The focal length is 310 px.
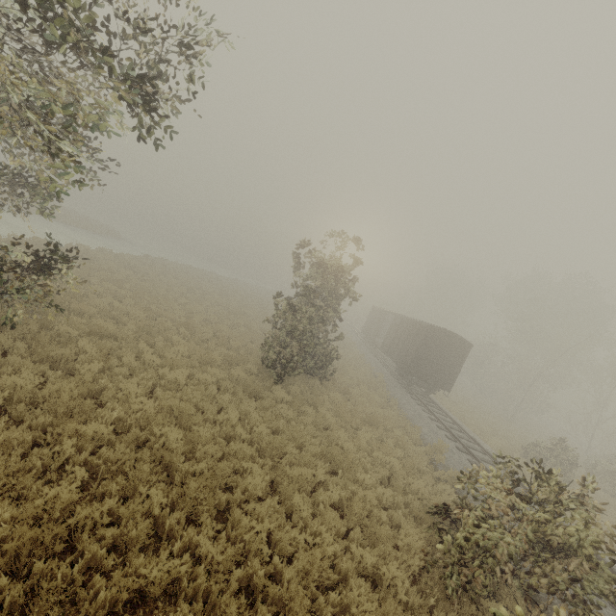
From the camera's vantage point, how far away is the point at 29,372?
6867 mm

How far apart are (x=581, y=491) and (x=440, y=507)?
109 inches

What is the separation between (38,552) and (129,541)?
3.78ft

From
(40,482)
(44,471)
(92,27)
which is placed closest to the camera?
(92,27)

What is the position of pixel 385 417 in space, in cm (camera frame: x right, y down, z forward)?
(381, 537, 1515)

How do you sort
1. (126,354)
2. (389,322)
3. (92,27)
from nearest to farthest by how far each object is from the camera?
(92,27), (126,354), (389,322)

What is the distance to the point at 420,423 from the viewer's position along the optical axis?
51.6ft

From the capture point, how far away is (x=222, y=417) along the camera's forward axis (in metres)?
8.48

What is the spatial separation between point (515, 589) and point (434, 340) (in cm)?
1512

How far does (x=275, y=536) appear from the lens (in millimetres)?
5637

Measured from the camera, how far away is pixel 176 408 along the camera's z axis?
26.6 feet

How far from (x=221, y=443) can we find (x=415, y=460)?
286 inches

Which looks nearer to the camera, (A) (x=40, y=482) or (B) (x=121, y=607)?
(B) (x=121, y=607)

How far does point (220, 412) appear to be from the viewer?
964 cm

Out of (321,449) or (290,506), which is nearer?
(290,506)

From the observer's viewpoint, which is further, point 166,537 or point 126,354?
point 126,354

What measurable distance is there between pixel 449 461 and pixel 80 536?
1238cm

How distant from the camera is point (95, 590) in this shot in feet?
12.8

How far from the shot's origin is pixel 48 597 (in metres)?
3.43

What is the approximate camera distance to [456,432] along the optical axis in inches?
648

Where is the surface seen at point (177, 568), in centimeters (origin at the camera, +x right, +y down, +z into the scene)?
(-177, 354, 418)
